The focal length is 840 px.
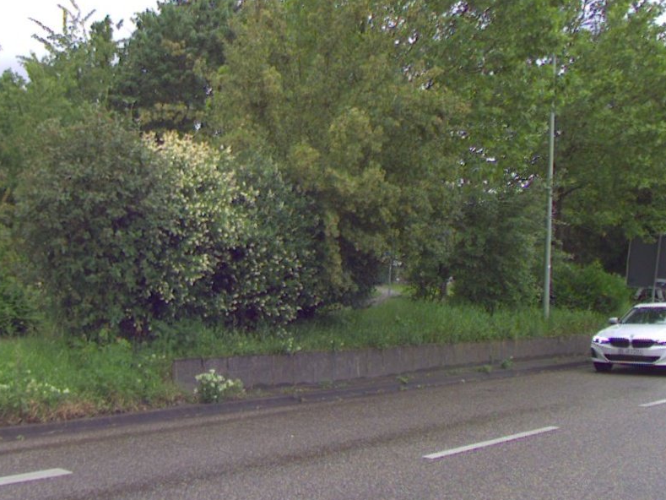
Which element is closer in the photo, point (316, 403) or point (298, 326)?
point (316, 403)

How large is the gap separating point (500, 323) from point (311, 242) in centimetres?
663

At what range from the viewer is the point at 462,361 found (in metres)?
17.2

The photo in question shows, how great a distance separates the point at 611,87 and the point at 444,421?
1588 centimetres

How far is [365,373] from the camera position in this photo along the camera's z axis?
1450 cm

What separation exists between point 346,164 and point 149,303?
4178 mm

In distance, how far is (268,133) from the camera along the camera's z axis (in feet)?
50.3

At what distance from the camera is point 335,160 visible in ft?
48.8

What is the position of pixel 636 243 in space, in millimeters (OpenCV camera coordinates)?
(9094, -160, 28821)

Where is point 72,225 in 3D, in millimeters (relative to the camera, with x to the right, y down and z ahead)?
(-3374, -323, 10559)

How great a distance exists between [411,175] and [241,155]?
10.1 feet

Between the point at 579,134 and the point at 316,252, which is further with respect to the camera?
the point at 579,134

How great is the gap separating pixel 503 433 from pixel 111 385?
442cm

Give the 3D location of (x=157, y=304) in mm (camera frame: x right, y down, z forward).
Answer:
(-2677, 803, 12679)

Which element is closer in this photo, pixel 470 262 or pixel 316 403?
pixel 316 403

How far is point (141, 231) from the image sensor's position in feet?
35.6

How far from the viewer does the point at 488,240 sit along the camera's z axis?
20.0 metres

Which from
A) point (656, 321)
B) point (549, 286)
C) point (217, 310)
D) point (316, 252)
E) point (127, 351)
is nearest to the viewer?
point (127, 351)

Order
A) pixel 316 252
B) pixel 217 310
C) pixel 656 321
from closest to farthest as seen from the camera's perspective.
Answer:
pixel 217 310 → pixel 316 252 → pixel 656 321

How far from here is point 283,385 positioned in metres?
12.5

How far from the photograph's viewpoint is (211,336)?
11.6 m

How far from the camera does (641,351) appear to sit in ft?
61.5

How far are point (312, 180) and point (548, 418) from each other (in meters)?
5.01
